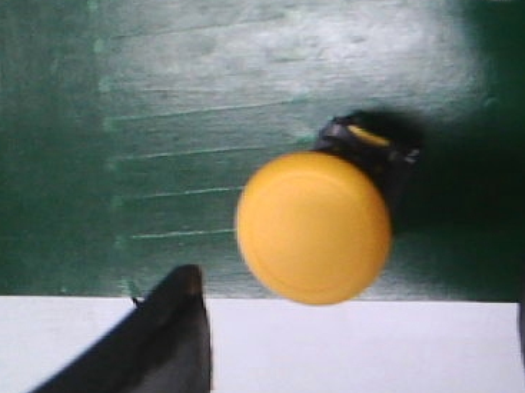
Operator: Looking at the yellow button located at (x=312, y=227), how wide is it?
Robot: ~4.2 cm
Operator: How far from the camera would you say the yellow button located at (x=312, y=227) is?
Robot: ~18.0 cm
